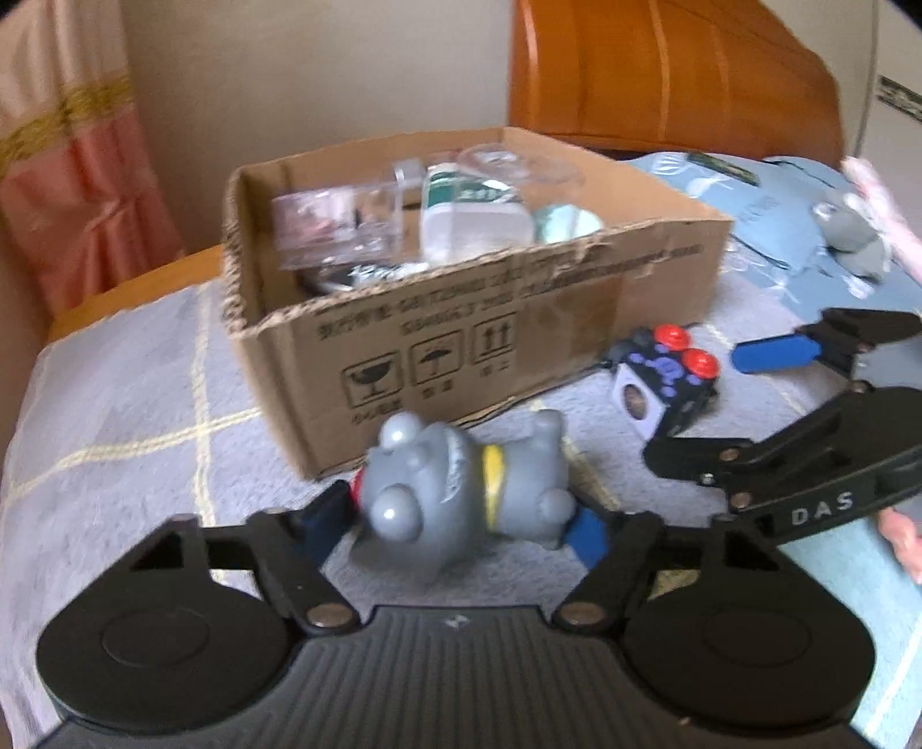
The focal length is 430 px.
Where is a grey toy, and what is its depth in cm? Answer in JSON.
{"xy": [437, 492], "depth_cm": 11.8}
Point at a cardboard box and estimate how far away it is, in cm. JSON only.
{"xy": [449, 344], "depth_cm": 14.9}
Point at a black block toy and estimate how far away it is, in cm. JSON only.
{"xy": [664, 381], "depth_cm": 17.0}
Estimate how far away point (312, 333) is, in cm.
11.9
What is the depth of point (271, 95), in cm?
61.9
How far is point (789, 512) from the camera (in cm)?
9.4
